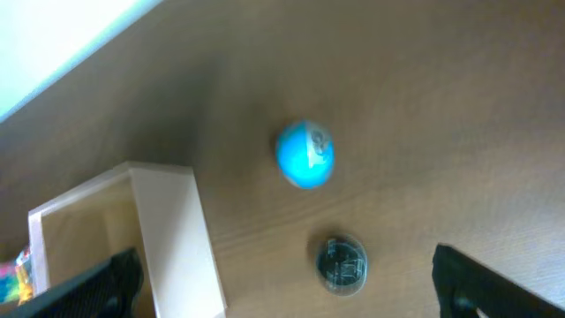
How far does the arm still need to advance before the fingertips are even with the blue ball located at column 305, row 144 in centimetres? No need to be exact. Don't use digits.
Answer: Eighteen centimetres.
If you want to line up with the blue ball located at column 305, row 144, is it a left or a right move?
Answer: Right.
